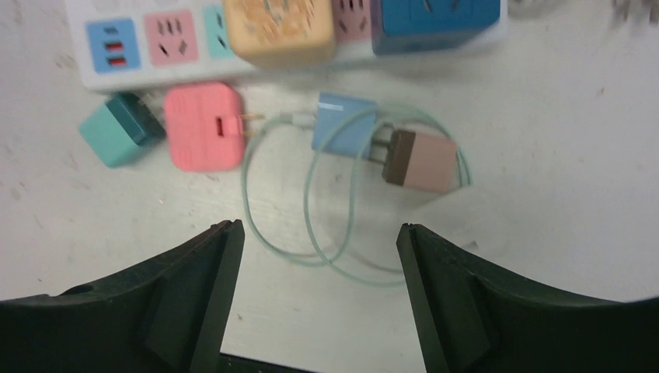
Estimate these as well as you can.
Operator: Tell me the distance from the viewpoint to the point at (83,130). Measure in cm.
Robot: It's roughly 24.9 cm from the lens.
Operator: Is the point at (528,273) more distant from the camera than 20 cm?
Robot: Yes.
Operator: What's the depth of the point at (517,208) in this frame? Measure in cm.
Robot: I'd estimate 26.9 cm.
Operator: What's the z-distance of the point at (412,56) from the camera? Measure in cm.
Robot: I'd say 25.5 cm.
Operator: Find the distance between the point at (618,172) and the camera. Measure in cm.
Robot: 26.2 cm or so.
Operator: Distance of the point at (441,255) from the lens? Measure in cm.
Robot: The depth is 10.5 cm.
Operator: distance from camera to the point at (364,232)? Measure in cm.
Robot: Somewhere near 27.8 cm.
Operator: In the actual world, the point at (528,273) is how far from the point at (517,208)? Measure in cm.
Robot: That's roughly 5.7 cm.
